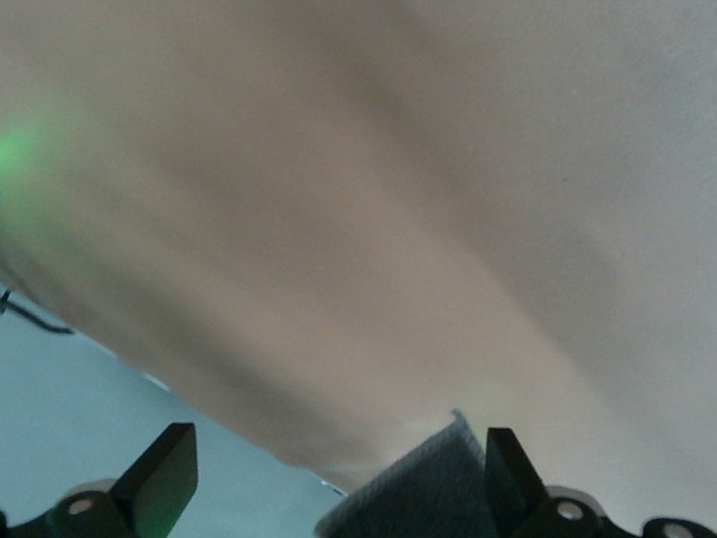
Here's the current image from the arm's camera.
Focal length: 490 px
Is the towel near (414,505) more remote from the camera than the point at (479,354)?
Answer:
no
